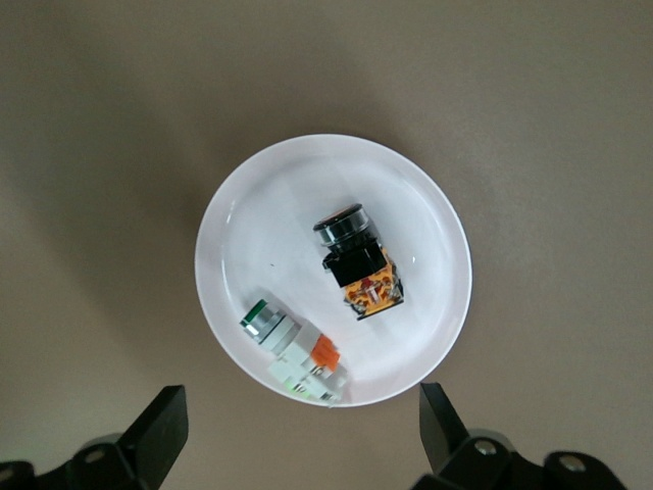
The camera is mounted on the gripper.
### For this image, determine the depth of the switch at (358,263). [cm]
Around 24.1 centimeters

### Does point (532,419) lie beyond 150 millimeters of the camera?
Yes

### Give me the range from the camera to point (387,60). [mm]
Around 244 millimeters

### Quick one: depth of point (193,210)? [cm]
Around 28.8 centimeters

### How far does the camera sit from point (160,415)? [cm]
Around 12.6 centimeters

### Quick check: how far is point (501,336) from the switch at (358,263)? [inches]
Around 4.4 inches

